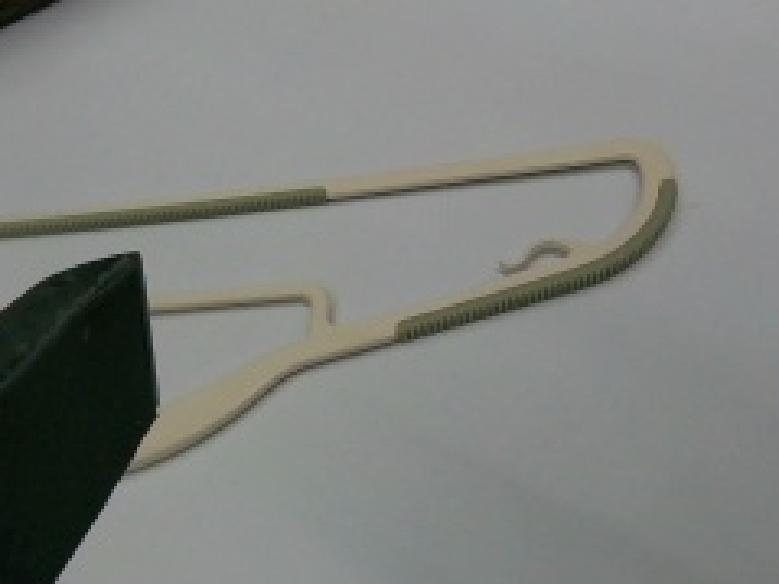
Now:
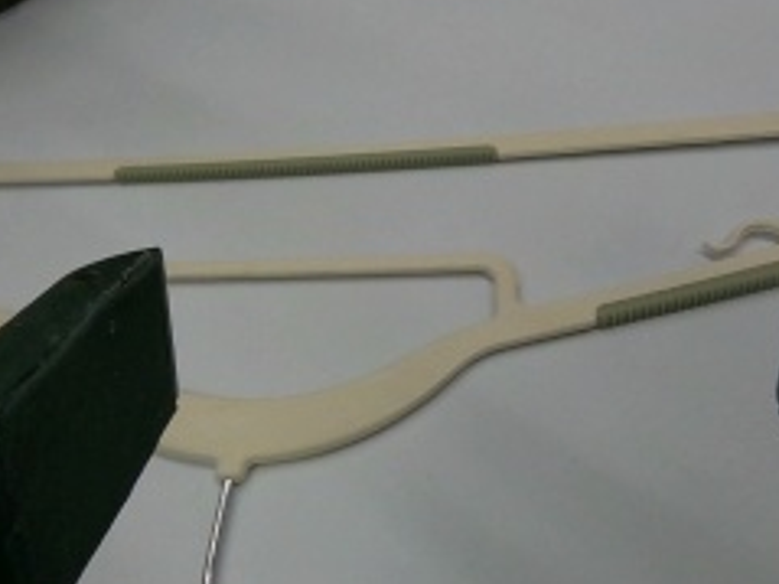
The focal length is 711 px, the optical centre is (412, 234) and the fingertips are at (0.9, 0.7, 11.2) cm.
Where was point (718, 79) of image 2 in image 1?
[528, 121]
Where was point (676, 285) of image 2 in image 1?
[470, 298]
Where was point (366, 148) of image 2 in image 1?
[211, 196]
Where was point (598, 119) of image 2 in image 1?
[420, 160]
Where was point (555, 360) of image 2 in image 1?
[363, 371]
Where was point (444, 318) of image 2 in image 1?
[262, 340]
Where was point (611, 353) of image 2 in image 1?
[414, 362]
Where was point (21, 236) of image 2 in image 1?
out of view
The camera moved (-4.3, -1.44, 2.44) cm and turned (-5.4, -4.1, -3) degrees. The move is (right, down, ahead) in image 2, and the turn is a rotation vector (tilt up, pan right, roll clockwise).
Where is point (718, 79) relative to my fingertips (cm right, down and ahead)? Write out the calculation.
Same point in image 1: (528, 121)
Lens distortion: small
Without the rotation = (528, 121) rotated by (5.4, 4.1, 3) degrees = (592, 57)
Disparity in x = 592 − 718 = -126 px
Pixels from centre = 592 − 412 = 180 px
Depth = (focal length × move right − pixels from centre × move ahead) ÷ disparity = (711 × (-4.3) − 180 × 2.44) ÷ (-126) = (-3057.3 − 439.2) ÷ (-126) = -3496.5 ÷ (-126) = 27.8 cm
Right of the camera = (x − centre x) × depth ÷ focal length = (718 − 412) × 27.8 ÷ 711 = 12.0 cm
Down from the camera = (y − centre y) × depth ÷ focal length = (79 − 234) × 27.8 ÷ 711 = -6.1 cm
From the fingertips = (right, down, depth) − fingertips = (12.0, -6.1, 27.8) − (0.9, 0.7, 11.2) = (11.1, -6.8, 16.6) cm
Between the fingers? no
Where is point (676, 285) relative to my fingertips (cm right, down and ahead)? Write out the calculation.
Same point in image 1: (470, 298)
Lens distortion: small
Without the rotation = (470, 298) rotated by (5.4, 4.1, 3) degrees = (520, 235)
Disparity in x = 520 − 676 = -156 px
Pixels from centre = 520 − 412 = 108 px
Depth = (focal length × move right − pixels from centre × move ahead) ÷ disparity = (711 × (-4.3) − 108 × 2.44) ÷ (-156) = (-3057.3 − 263.52) ÷ (-156) = -3320.82 ÷ (-156) = 21.3 cm
Right of the camera = (x − centre x) × depth ÷ focal length = (676 − 412) × 21.3 ÷ 711 = 7.9 cm
Down from the camera = (y − centre y) × depth ÷ focal length = (285 − 234) × 21.3 ÷ 711 = 1.5 cm
From the fingertips = (right, down, depth) − fingertips = (7.9, 1.5, 21.3) − (0.9, 0.7, 11.2) = (7.0, 0.8, 10.1) cm
Between the fingers? no
